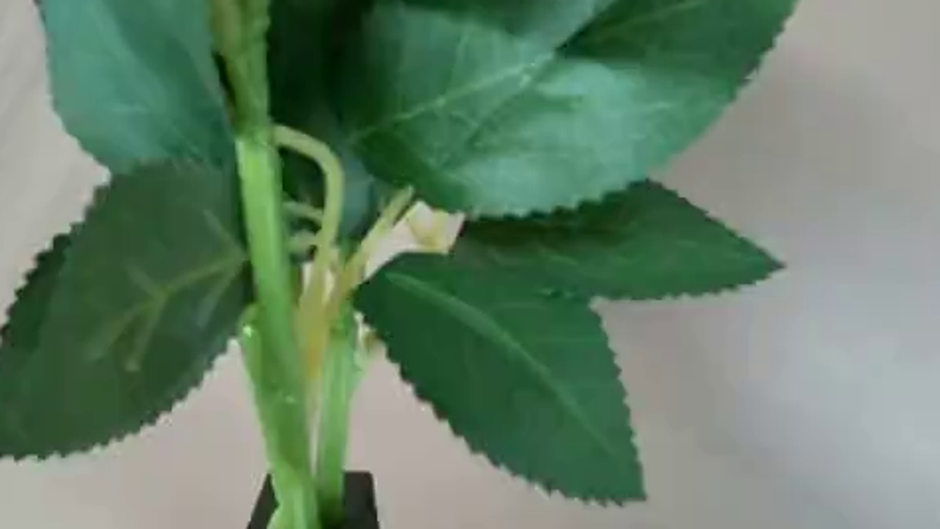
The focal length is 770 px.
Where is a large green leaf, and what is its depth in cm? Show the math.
Location: (469, 105)
Opposite edges: (345, 102), (750, 72)
Size in the image = sqrt((750 - 345)^2 + (102 - 72)^2) = 406 px
Actual size: about 5.5 cm
Distance from the camera = focal length * actual size / size in the image = 770 * 5.5 / 406 = 10.4 cm
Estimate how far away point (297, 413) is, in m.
0.112
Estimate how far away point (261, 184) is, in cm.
9.8
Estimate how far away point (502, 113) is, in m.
0.106
